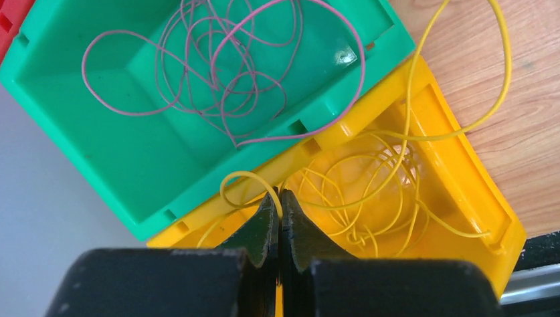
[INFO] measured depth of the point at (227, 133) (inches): 8.5
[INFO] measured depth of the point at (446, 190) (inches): 5.9
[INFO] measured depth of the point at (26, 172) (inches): 8.3
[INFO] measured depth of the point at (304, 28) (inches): 7.0
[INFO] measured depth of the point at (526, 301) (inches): 7.9
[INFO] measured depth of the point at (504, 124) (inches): 6.5
